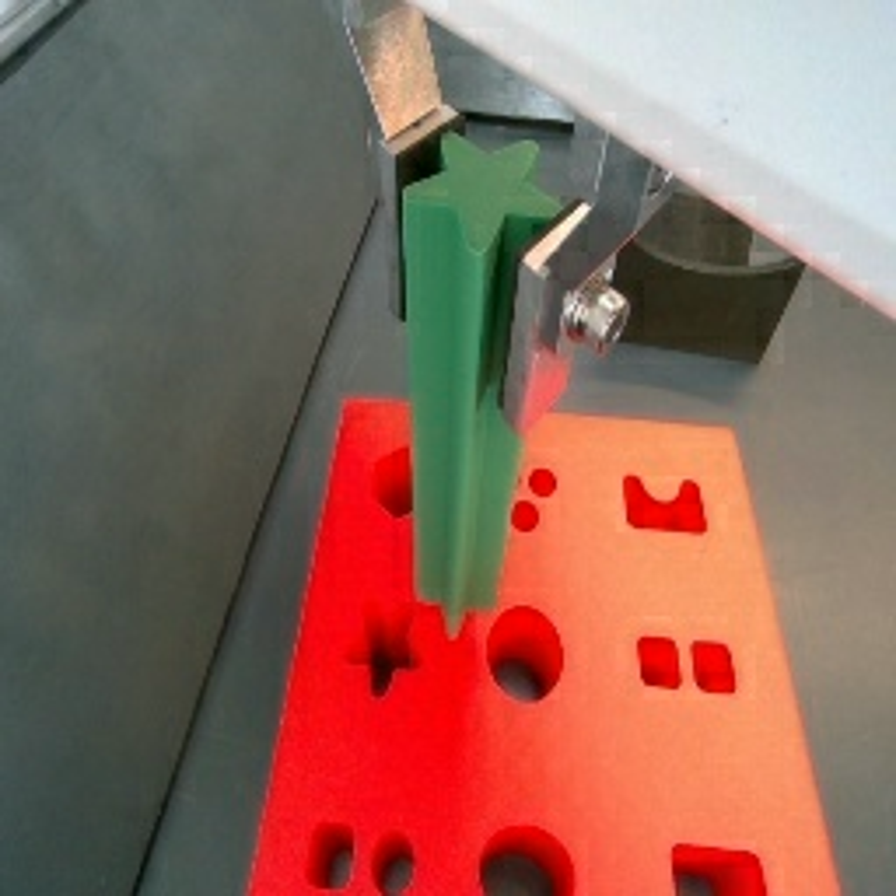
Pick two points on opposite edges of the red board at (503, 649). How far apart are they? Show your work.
True span ~ 22.7 cm
Edge pixels: (299, 649), (782, 649)
Span in the image = 782 - 299 = 483 px
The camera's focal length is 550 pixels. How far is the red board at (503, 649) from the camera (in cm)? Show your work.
Distance = focal length * true span / span in the image = 550 * 22.7 / 483 = 25.8 cm
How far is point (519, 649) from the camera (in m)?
0.284
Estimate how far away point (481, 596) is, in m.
0.215
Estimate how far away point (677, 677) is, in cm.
25.2
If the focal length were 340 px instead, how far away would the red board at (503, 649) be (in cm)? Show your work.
Distance = focal length * true span / span in the image = 340 * 22.7 / 483 = 16.0 cm
